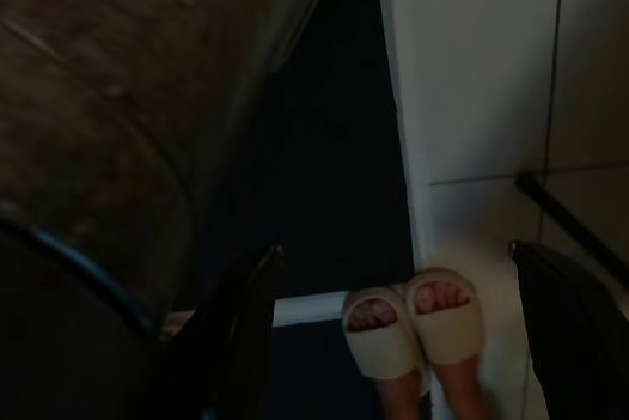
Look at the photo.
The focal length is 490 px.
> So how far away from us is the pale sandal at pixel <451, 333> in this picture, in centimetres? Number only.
66.6
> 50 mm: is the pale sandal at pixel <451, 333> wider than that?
Yes
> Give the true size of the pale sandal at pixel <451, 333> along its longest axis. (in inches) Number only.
5.2
